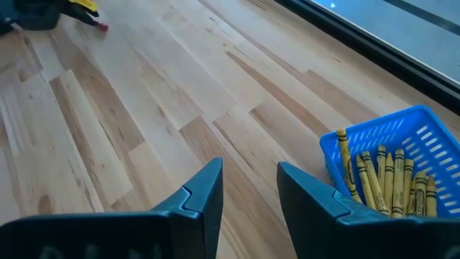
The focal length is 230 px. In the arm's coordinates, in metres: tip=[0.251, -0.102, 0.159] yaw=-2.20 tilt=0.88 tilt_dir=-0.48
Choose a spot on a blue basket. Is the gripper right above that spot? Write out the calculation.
Blue basket: pixel (410, 129)
Spot straight below the gripper: (271, 221)
Error right in the image ≈ 0.153 m
Error up in the image ≈ 0.083 m
Image right, in the arm's axes = (cos(yaw), sin(yaw)) = (cos(-2.20), sin(-2.20)) = (-0.589, -0.808)
Image up, in the arm's axes = (-sin(yaw), cos(yaw)) = (0.808, -0.589)
Move = error right · image right + error up · image up = 0.153 · (-0.589, -0.808) + 0.083 · (0.808, -0.589) = (-0.023, -0.173) m
New position = tip + move = (0.251, -0.102) + (-0.023, -0.173) = (0.228, -0.275) m
Distance to move = √((-0.023)² + (-0.173)²) = 0.175 m
Lined up (within 0.02 m)? 0.175 ≥ 0.02, so no
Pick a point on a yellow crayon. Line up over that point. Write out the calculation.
Yellow crayon: pixel (341, 132)
Spot straight below the gripper: (271, 221)
Error right in the image ≈ 0.074 m
Error up in the image ≈ 0.070 m
Image right, in the arm's axes = (cos(yaw), sin(yaw)) = (cos(-2.20), sin(-2.20)) = (-0.589, -0.808)
Image up, in the arm's axes = (-sin(yaw), cos(yaw)) = (0.808, -0.589)
Move = error right · image right + error up · image up = 0.074 · (-0.589, -0.808) + 0.070 · (0.808, -0.589) = (0.013, -0.101) m
New position = tip + move = (0.251, -0.102) + (0.013, -0.101) = (0.264, -0.203) m
Distance to move = √(0.013² + (-0.101)²) = 0.102 m
Lined up before the move (within 0.02 m)? 0.102 ≥ 0.02, so no
